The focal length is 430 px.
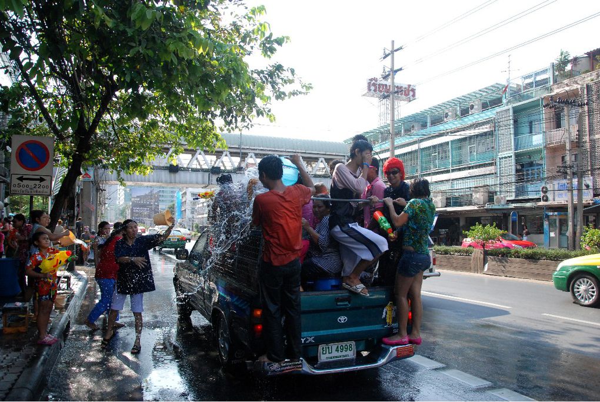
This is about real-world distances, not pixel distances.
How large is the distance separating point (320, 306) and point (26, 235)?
723 centimetres

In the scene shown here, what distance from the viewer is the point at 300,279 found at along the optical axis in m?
4.37

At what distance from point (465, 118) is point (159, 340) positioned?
31174 millimetres

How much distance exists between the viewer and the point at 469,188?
1272 inches

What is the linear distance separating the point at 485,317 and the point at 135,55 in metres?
7.35

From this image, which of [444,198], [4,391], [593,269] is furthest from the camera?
[444,198]

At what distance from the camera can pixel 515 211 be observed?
30250 mm

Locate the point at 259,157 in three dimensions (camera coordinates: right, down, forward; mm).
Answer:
(-2720, -2939, 28703)

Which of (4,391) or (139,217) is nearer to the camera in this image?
(4,391)

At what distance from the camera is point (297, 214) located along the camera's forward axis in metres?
3.95

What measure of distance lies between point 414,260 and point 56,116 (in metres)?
7.97

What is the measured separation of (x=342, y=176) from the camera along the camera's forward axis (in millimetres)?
4535

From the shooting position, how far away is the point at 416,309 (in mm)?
4582

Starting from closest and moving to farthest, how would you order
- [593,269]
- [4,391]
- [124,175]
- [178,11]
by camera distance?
[4,391]
[178,11]
[593,269]
[124,175]

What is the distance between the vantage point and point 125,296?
601 cm

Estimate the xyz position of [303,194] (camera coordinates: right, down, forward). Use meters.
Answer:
(0.04, -0.06, 4.01)

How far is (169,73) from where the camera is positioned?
19.4ft

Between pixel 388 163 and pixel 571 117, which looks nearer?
pixel 388 163

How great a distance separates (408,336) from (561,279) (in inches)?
261

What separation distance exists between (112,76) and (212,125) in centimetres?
314

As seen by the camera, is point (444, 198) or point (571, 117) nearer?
point (571, 117)

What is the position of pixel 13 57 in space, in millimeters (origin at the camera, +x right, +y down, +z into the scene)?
(-3246, -1618, 4812)

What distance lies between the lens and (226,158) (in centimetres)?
3005
